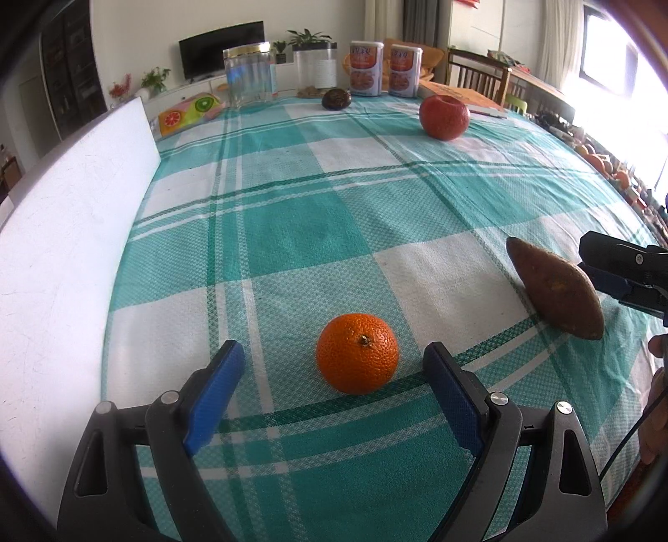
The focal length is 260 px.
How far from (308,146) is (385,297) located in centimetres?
19.5

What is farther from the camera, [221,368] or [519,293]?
[519,293]

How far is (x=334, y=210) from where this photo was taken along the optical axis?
17.9 centimetres

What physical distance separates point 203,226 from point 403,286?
147mm

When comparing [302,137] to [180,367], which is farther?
[302,137]

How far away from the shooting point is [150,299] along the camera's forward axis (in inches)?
5.25

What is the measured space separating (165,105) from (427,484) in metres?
2.995

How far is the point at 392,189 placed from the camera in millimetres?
196

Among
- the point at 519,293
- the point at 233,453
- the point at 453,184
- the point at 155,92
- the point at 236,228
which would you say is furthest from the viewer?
the point at 155,92

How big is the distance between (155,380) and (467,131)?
46.1 centimetres

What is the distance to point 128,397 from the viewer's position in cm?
9.5

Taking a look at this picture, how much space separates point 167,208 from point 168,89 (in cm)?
288.4

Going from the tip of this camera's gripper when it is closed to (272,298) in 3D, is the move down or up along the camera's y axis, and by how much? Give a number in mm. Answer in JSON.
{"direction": "up", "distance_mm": 23}

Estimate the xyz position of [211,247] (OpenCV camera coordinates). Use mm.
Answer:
(-80, -19, 160)

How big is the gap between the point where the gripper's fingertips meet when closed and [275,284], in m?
0.044

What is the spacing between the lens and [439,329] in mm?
122

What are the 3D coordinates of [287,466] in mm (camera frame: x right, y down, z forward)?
(-18, 79, 85)

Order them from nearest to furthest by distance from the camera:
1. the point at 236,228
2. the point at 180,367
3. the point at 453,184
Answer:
the point at 180,367, the point at 236,228, the point at 453,184

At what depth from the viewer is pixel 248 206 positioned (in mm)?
187

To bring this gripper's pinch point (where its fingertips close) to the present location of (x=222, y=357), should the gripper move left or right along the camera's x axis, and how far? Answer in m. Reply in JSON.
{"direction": "left", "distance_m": 0.044}

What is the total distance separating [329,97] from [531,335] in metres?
0.397

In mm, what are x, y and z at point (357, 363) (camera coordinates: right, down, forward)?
(10, 32, 91)

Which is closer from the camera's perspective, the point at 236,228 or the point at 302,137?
the point at 236,228

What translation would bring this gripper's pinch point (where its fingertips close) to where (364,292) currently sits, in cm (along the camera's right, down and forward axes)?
(1.8, -2.6, 0.7)

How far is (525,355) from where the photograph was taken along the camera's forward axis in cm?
10.8

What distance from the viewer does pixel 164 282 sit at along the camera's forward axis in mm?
142

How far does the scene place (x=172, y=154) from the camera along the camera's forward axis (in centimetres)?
27.0
